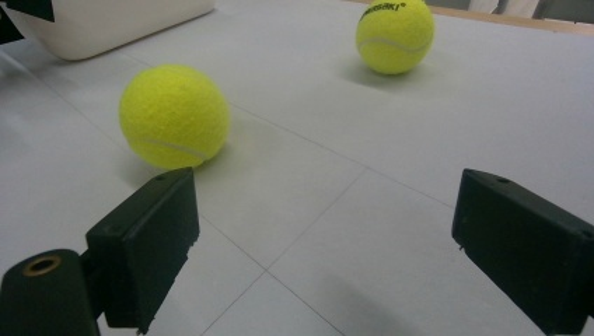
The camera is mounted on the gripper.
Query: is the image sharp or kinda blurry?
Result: slightly soft and grainy
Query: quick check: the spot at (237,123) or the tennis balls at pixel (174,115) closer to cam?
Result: the tennis balls at pixel (174,115)
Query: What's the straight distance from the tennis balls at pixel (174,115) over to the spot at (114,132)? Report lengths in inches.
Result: 4.6 inches
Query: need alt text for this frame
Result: Two yellow tennis balls on a white surface, seen between dark gripper fingers.
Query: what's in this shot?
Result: A dark two-finger gripper is open over a white surface marked with thin lines, with two yellow tennis balls ahead and part of a pale container at the top left.
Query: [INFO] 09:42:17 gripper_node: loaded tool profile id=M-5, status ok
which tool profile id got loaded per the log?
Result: M-5
